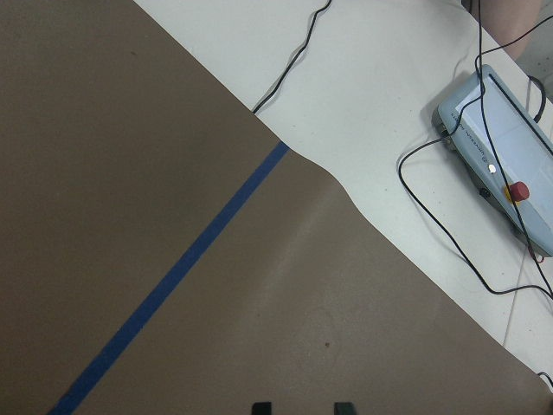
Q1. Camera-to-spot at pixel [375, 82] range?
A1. 61.0 cm

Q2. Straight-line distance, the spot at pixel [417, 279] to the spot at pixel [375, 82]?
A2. 35.3 cm

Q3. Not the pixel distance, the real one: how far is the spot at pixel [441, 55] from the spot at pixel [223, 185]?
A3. 59.4 cm

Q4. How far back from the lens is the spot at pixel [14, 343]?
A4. 21.5 cm

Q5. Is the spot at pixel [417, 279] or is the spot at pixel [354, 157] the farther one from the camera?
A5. the spot at pixel [354, 157]

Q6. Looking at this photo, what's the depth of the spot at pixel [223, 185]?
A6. 30.7 cm

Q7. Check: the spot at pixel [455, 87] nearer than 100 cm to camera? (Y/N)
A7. Y

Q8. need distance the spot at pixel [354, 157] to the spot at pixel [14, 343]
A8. 42.7 cm

